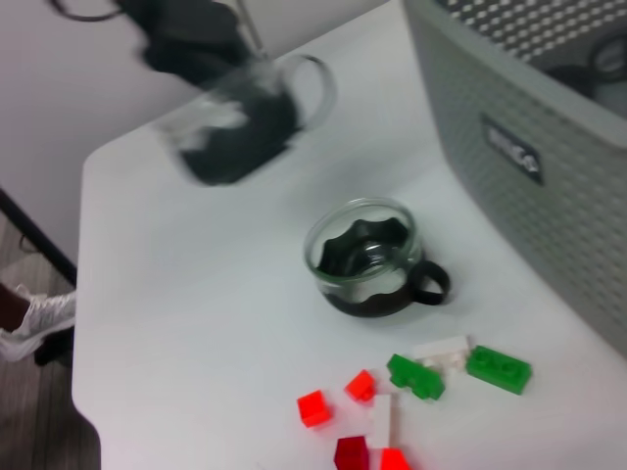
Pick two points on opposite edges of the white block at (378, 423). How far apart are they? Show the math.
Real size ≈ 3.0 cm
Opposite edges: (377, 449), (381, 395)
Size in the image = √((381 − 377)² + (449 − 395)²) = 54 px
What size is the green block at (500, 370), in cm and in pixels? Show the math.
Real size ≈ 3.3 cm
Opposite edges: (468, 357), (527, 381)
Size in the image = √((527 − 468)² + (381 − 357)²) = 64 px
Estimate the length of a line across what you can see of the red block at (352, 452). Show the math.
Real size ≈ 1.7 cm
Opposite edges: (335, 452), (367, 452)
Size in the image = 367 − 335 = 32 px
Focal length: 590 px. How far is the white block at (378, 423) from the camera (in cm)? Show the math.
Depth = focal length × real size ÷ size in the image = 590 × 3.0 ÷ 54 = 32.8 cm
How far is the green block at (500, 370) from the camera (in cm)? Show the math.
Depth = focal length × real size ÷ size in the image = 590 × 3.3 ÷ 64 = 30.4 cm
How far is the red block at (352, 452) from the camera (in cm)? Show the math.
Depth = focal length × real size ÷ size in the image = 590 × 1.7 ÷ 32 = 31.3 cm
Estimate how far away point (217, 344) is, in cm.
42.7
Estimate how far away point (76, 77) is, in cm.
70.6
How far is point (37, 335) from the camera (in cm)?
146.5
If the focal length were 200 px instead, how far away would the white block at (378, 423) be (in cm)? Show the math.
Depth = focal length × real size ÷ size in the image = 200 × 3.0 ÷ 54 = 11.1 cm
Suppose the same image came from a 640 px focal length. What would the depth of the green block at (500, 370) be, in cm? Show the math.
Depth = focal length × real size ÷ size in the image = 640 × 3.3 ÷ 64 = 33.0 cm
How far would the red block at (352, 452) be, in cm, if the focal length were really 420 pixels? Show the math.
Depth = focal length × real size ÷ size in the image = 420 × 1.7 ÷ 32 = 22.3 cm
